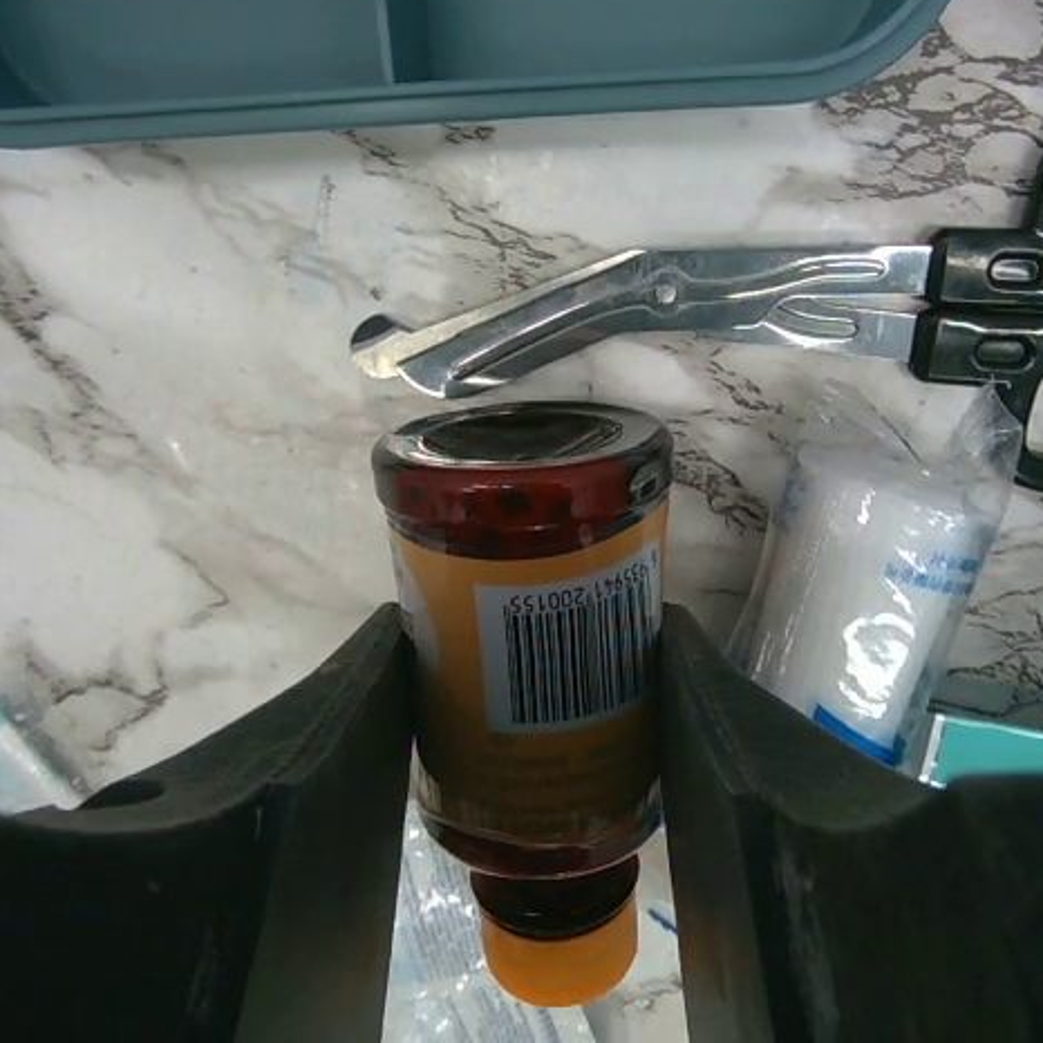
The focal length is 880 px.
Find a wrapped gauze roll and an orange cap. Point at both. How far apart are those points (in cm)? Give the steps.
Wrapped gauze roll: at (874, 585), depth: about 13.8 cm
Orange cap: at (560, 959), depth: about 14.6 cm
Difference across the image: about 8.0 cm
Depth difference = 14.6 - 13.8 = 0.8 cm
Total distance = sqrt(difference across the image^2 + depth difference^2) = sqrt(8.0^2 + 0.8^2) = 8.0 cm
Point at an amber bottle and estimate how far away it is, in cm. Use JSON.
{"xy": [529, 643], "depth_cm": 12.1}
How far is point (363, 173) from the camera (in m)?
0.15
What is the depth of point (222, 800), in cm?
7.2
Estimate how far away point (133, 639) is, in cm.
18.1
